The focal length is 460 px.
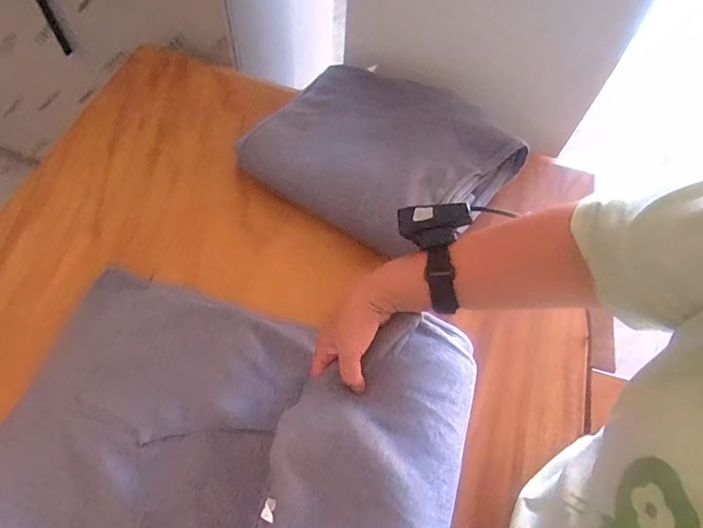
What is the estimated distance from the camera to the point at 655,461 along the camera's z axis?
0.260 m

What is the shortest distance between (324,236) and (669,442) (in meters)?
0.435

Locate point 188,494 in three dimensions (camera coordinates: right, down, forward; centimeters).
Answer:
(-16.0, 22.7, 45.5)

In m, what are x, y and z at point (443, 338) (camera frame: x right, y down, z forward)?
(0.095, 0.077, 0.477)

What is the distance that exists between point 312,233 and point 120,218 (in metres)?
0.258

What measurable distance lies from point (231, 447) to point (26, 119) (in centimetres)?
96.9

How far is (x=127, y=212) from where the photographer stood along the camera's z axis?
622 millimetres

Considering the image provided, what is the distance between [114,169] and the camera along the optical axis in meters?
0.629

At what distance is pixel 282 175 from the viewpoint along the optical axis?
1.997 ft

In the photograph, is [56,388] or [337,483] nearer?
[337,483]

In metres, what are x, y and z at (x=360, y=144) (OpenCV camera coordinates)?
(0.012, -0.157, 0.609)

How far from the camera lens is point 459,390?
46.4cm

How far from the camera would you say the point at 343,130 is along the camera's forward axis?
619 millimetres

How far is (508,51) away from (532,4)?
0.309ft

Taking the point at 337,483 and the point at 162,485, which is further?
the point at 162,485

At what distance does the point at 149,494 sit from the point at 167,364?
12.8 cm

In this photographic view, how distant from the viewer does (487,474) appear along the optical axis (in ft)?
1.685

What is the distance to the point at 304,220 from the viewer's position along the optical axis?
24.26 inches

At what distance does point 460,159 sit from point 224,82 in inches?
14.67

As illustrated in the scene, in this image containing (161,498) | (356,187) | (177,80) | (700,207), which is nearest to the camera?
(700,207)

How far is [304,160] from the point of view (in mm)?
599

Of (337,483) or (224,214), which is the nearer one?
(337,483)

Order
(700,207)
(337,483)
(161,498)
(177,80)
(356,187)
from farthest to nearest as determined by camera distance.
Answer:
(177,80), (356,187), (161,498), (337,483), (700,207)
